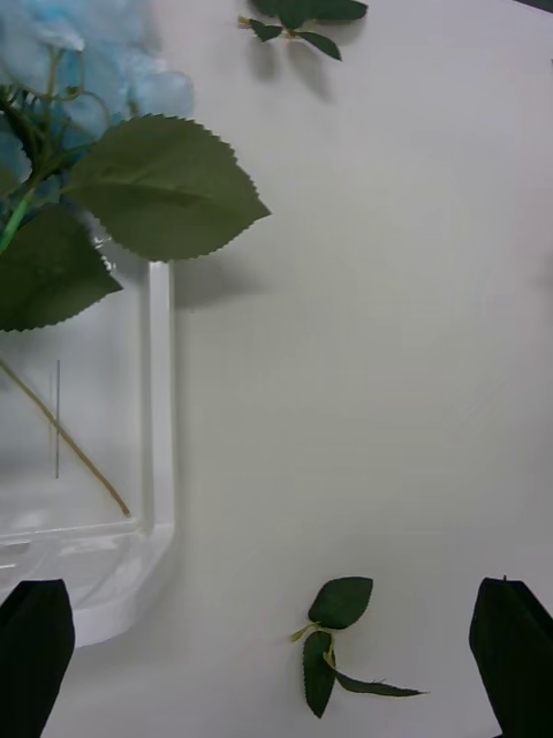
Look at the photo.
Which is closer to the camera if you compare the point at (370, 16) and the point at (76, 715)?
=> the point at (76, 715)
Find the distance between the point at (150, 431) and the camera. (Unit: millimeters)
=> 289 mm
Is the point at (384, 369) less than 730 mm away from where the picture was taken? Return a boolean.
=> true
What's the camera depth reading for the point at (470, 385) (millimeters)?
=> 410 mm
